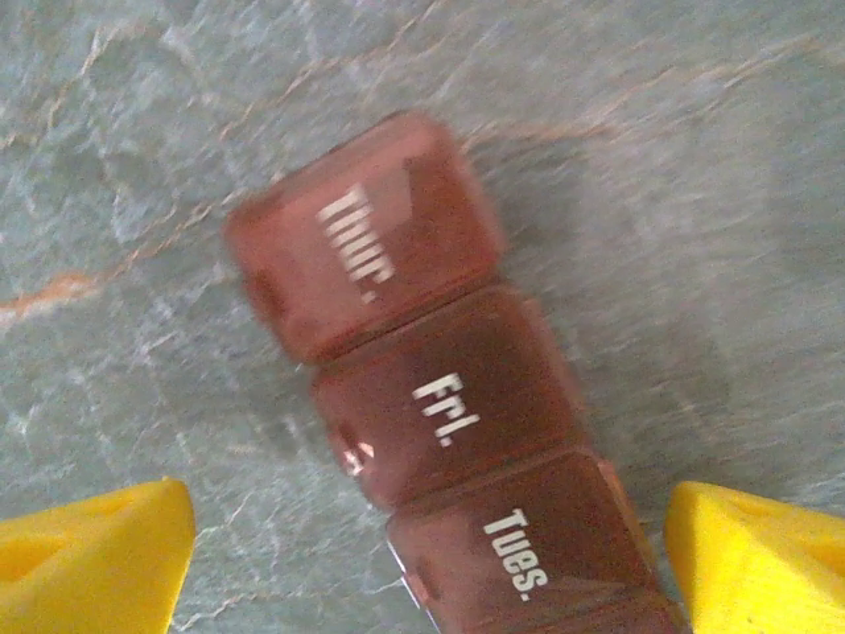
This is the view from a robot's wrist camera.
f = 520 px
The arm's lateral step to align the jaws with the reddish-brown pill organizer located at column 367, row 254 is 0.4 inches to the left.
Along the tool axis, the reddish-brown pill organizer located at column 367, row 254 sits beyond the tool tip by 0.3 inches.
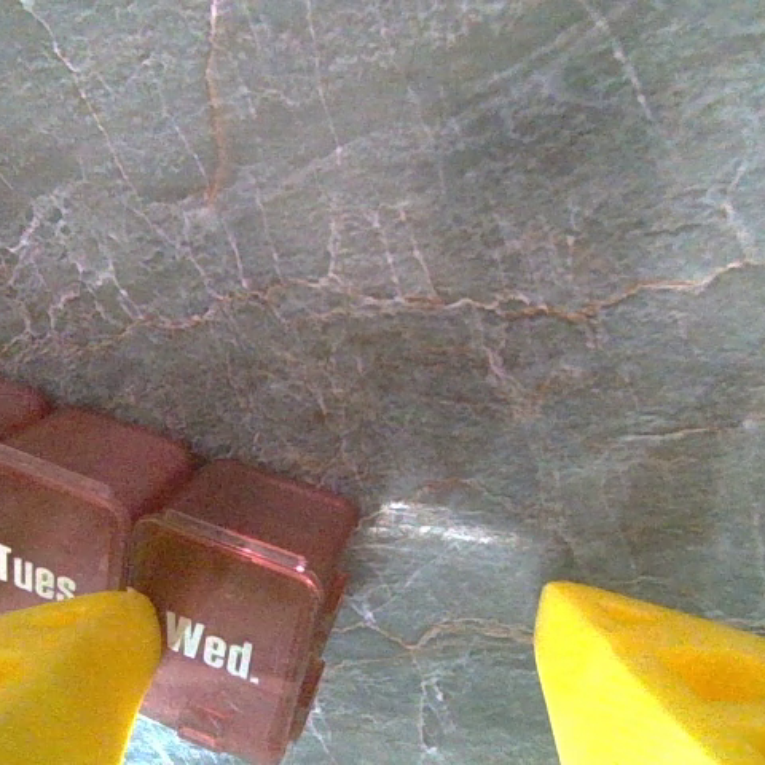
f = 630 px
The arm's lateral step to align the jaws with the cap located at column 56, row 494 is 1.6 inches to the left.
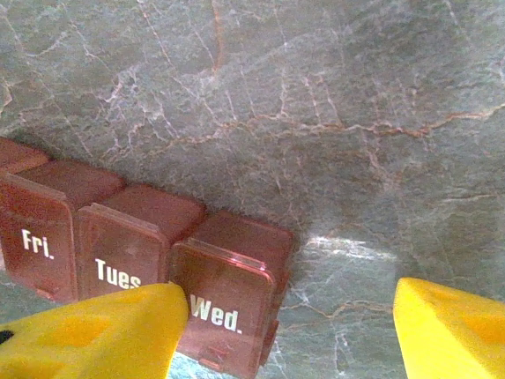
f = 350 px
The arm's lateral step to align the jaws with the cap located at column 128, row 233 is 1.6 inches to the left.
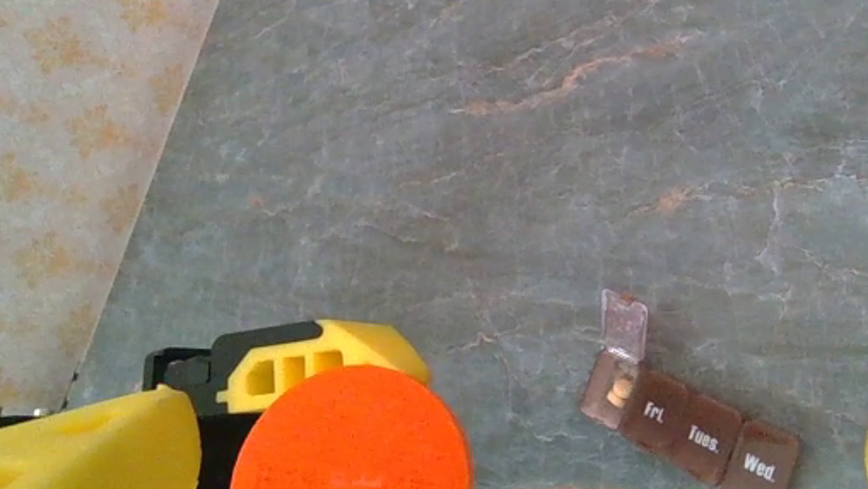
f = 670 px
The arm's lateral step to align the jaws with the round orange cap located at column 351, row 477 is 1.5 inches to the left.
